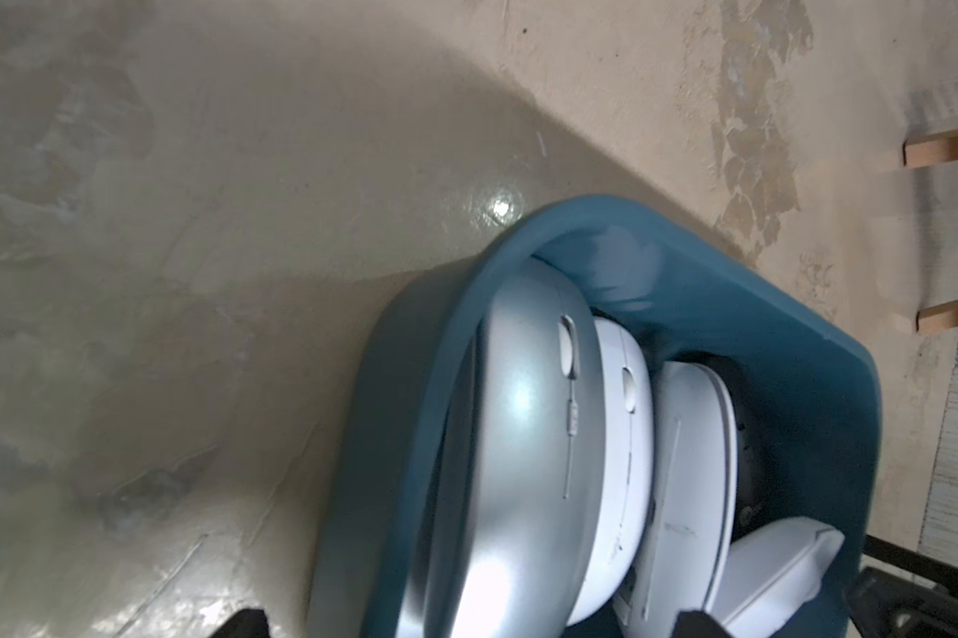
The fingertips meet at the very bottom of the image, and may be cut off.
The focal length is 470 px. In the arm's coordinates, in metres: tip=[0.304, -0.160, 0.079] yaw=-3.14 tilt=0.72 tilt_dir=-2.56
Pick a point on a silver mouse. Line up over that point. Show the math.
Silver mouse: pixel (516, 481)
Going straight down, the gripper lands at: (441, 599)
Error right in the picture: about 0.019 m
Error up in the picture: about 0.023 m
Picture right, in the arm's axes = (cos(yaw), sin(yaw)) = (cos(-3.14), sin(-3.14)) = (-1.000, -0.002)
Picture up, in the arm's axes = (-sin(yaw), cos(yaw)) = (0.002, -1.000)
Move = error right * picture right + error up * picture up = 0.019 * (-1.000, -0.002) + 0.023 * (0.002, -1.000) = (-0.019, -0.023) m
Target = tip + move = (0.304, -0.160) + (-0.019, -0.023) = (0.285, -0.183) m
Distance to move = sqrt((-0.019)^2 + (-0.023)^2) = 0.030 m
Lined up before the move (within 0.02 m)? 0.030 >= 0.02, so no
